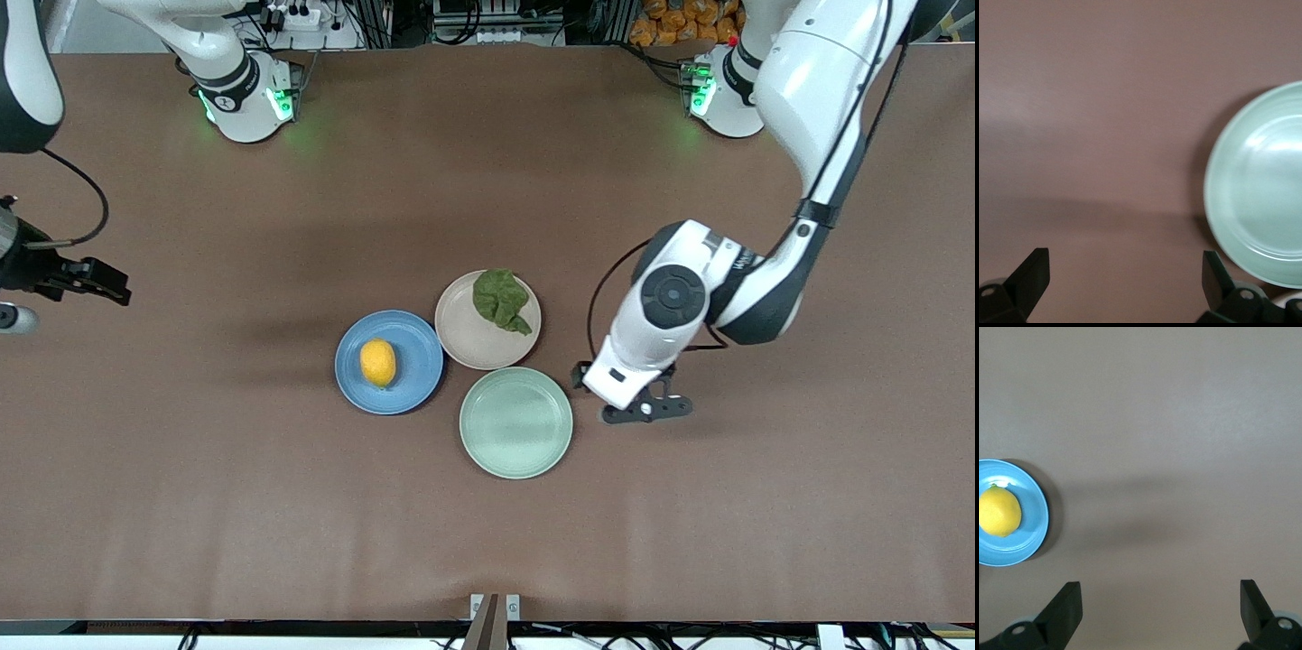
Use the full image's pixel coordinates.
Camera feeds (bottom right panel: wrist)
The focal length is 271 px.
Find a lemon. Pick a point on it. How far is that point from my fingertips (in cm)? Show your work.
Where the fingertips would meet: at (1161, 584), depth ≈ 16.4 cm
Lemon: at (998, 512), depth ≈ 44.5 cm
Forward = object depth − fingertip depth = 44.5 − 16.4 = 28.1 cm
Right of the fingertips ≈ -29.0 cm
Down from the fingertips ≈ -1.6 cm
Straight-line distance = √(forward² + right² + down²) = √(28.1² + (-29.0)² + (-1.6)²) = 40.4 cm
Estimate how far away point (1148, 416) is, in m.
0.47
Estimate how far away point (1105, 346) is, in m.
0.46
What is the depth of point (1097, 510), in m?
0.50
